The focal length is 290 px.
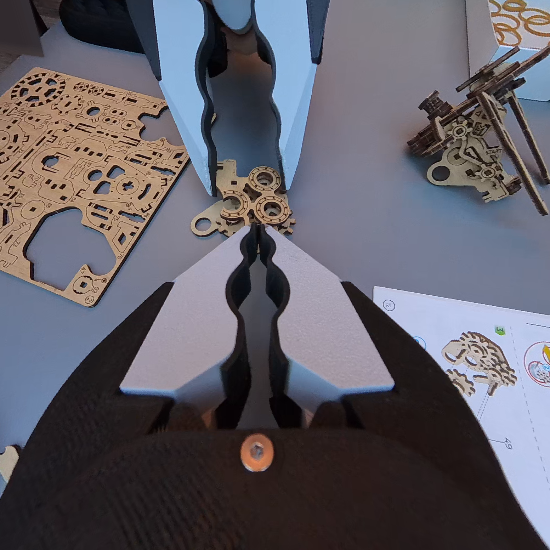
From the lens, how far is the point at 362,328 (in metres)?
0.08

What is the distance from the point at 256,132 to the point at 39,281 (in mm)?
174

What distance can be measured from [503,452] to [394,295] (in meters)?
0.08

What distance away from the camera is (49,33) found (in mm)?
253

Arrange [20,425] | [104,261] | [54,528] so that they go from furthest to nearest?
[104,261]
[20,425]
[54,528]

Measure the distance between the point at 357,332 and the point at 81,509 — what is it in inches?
2.61

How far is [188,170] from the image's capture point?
0.20 m

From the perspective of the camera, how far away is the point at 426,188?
0.630ft

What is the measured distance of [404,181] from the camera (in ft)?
0.64

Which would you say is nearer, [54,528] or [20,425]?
[54,528]

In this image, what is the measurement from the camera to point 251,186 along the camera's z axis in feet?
0.55

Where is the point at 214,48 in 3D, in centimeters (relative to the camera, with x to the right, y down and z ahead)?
(-3.6, -13.6, 15.9)

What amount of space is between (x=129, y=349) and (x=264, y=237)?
0.07 metres

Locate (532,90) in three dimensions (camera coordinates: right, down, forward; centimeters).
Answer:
(19.8, -14.2, 21.8)

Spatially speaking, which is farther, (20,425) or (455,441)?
(20,425)

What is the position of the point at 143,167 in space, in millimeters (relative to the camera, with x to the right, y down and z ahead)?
(-94, -77, 193)

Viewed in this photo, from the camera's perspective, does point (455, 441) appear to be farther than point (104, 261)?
No

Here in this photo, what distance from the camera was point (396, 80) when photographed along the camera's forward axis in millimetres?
231

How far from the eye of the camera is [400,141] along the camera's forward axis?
20.7 cm

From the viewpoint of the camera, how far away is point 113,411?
61 mm

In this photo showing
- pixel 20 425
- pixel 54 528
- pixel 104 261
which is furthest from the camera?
pixel 104 261

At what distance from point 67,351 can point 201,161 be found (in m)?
0.13

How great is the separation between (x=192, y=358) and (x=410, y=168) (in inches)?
7.69
